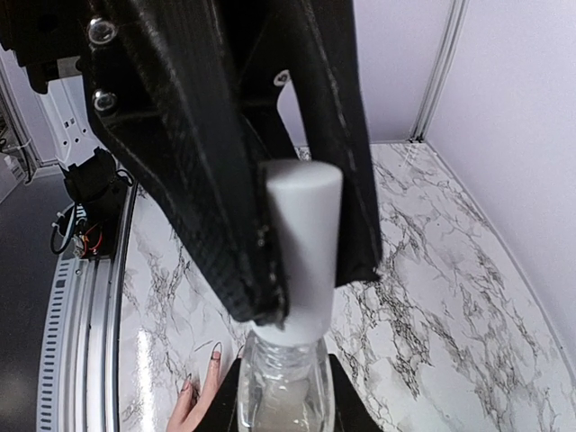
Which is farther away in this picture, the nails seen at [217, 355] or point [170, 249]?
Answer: Point [170, 249] is further away.
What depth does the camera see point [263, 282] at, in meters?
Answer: Depth: 0.050 m.
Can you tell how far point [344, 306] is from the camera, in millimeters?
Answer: Estimated at 431 mm.
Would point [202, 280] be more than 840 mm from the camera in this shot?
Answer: no
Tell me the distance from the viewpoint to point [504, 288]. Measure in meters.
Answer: It's about 0.454 m away.
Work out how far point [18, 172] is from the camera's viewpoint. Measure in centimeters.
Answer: Depth: 55.6 cm.
